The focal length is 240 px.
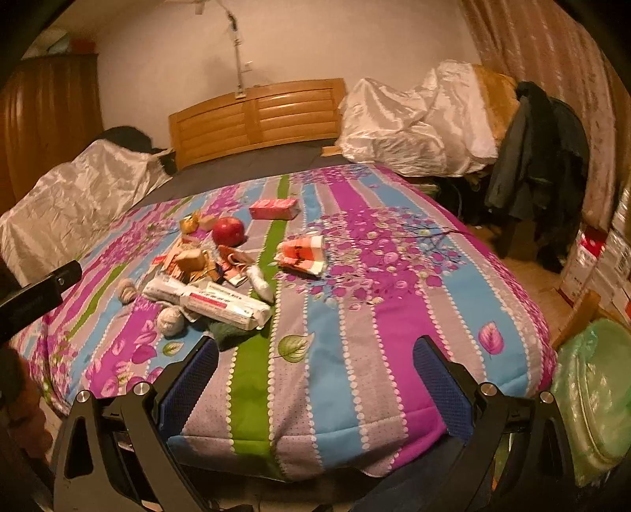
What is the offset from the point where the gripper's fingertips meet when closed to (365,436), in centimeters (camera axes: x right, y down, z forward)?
(4.7, 12.9, 6.3)

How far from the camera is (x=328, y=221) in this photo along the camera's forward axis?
0.56 metres

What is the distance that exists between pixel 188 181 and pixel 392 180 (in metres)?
1.18

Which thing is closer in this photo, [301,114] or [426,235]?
[426,235]

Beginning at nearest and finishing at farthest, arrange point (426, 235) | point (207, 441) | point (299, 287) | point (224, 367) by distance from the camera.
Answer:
point (207, 441) → point (224, 367) → point (299, 287) → point (426, 235)

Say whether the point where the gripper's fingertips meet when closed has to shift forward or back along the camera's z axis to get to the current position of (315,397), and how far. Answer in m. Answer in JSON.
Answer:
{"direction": "forward", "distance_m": 0.092}

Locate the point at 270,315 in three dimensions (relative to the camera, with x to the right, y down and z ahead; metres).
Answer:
(-0.063, 0.065, 0.325)

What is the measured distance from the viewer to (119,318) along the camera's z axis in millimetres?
345

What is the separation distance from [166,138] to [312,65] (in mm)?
1389

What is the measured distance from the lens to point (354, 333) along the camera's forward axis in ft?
0.93

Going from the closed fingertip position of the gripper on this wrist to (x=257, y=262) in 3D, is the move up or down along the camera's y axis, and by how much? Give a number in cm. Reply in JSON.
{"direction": "up", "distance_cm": 4.7}

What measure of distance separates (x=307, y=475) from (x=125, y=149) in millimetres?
2077

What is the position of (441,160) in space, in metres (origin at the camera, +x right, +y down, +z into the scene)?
(0.683, -0.592, 1.103)

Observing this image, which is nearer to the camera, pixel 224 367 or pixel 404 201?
pixel 224 367

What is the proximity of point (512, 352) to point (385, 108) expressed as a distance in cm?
147.8

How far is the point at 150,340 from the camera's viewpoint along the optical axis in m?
0.30

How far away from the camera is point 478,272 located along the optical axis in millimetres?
333

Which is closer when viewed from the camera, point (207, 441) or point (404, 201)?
point (207, 441)

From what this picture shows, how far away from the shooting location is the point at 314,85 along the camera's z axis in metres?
1.50

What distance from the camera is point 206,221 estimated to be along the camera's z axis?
0.61 meters

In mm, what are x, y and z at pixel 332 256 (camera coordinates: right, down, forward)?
(29, -21, 431)

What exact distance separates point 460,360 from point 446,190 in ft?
4.52

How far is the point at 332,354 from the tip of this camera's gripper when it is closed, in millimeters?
147

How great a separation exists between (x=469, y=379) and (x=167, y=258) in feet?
1.64

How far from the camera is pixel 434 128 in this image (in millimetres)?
1125

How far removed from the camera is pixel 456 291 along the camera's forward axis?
309mm

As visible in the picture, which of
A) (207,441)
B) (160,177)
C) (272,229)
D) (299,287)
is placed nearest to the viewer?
(207,441)
